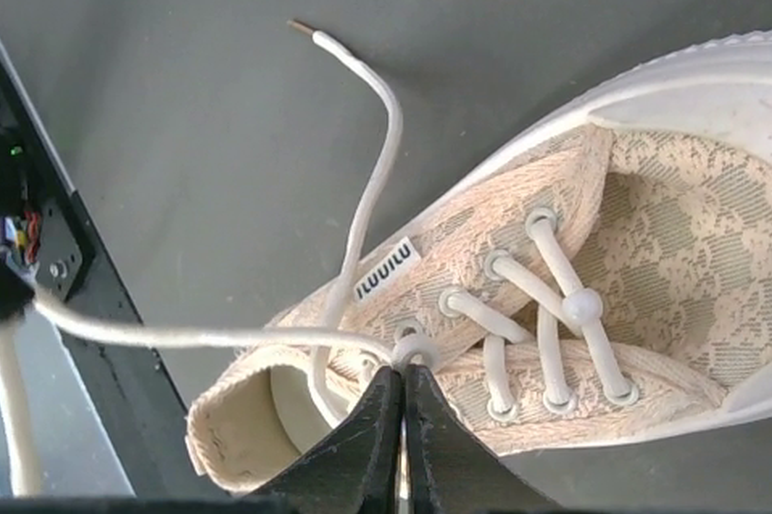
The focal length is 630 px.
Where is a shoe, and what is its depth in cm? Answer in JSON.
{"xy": [719, 215], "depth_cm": 14.4}
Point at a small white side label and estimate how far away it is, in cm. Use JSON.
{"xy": [405, 257], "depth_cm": 18.4}
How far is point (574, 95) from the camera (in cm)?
20.2
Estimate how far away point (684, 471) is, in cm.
20.6
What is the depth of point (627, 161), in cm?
14.7
